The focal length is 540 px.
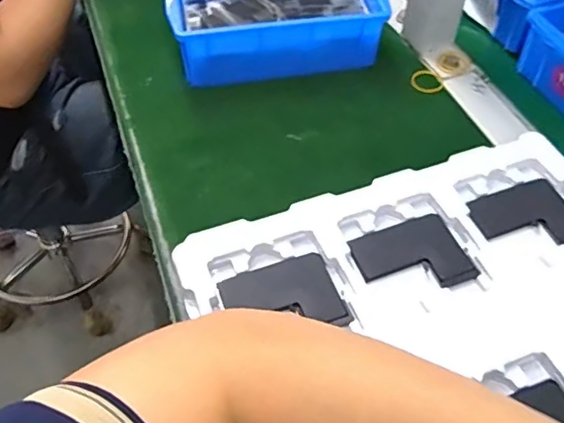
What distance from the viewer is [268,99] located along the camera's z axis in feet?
1.687

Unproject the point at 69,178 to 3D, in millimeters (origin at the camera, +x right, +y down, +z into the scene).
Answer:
(-317, -49, 810)

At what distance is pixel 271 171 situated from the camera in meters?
0.461

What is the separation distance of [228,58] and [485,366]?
1.125 ft

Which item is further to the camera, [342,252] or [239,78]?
[239,78]

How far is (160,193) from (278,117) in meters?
0.132

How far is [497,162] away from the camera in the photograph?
443 mm

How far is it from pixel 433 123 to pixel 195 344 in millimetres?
327

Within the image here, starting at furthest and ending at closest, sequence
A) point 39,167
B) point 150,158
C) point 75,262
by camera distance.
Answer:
point 75,262
point 39,167
point 150,158

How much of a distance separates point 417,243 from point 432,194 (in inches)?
1.78

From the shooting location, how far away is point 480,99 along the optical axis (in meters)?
0.518

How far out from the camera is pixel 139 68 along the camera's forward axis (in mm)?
546

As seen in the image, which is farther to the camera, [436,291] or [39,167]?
[39,167]

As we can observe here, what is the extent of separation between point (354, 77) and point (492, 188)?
7.15 inches

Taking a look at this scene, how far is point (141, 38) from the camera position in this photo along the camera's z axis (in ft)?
1.896

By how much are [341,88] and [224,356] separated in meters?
0.345

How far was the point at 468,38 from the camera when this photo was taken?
1.984 feet

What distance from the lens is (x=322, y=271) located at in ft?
1.272

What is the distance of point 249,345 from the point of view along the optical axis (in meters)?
0.246

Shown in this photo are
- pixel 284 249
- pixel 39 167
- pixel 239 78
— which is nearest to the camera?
pixel 284 249

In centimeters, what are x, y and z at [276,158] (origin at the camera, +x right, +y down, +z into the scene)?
(-0.5, -4.5, 46.8)

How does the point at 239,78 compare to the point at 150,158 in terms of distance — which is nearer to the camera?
the point at 150,158

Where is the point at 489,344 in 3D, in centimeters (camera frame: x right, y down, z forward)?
(13.3, 8.5, 34.6)
